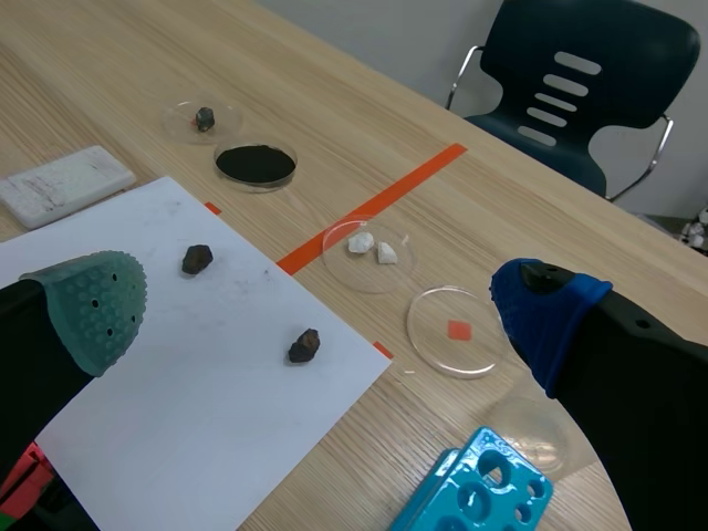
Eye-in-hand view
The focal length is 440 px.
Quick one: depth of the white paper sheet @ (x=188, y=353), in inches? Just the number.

12.7

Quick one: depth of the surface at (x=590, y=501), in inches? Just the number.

12.1

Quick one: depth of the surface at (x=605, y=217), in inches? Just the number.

21.1

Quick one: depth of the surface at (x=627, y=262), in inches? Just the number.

19.2

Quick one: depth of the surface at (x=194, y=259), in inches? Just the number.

14.3

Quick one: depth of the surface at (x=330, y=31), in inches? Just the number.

46.6

